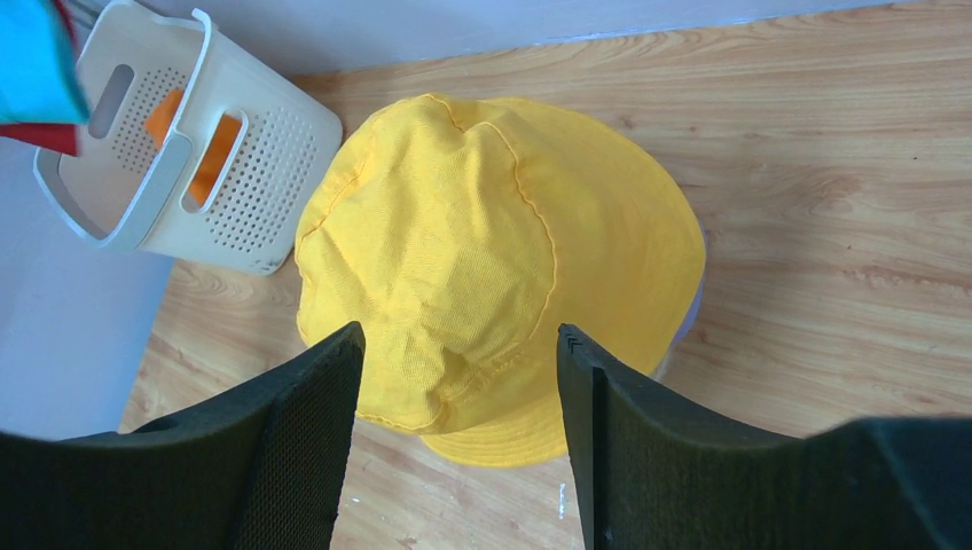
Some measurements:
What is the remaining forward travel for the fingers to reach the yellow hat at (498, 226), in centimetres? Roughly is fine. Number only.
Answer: 5
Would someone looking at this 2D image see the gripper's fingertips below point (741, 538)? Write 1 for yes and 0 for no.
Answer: 0
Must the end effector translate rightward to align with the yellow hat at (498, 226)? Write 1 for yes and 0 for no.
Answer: 1
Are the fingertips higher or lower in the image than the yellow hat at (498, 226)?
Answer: lower
